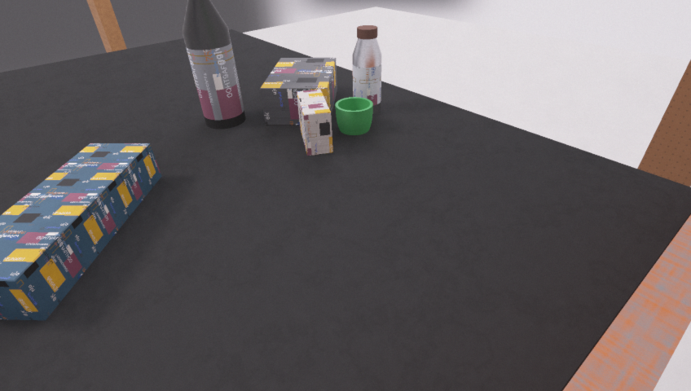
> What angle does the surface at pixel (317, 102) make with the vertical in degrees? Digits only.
90
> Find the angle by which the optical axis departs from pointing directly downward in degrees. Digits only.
54
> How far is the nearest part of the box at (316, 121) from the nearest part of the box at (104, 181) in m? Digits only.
0.182
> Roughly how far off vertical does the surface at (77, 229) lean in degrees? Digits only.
0
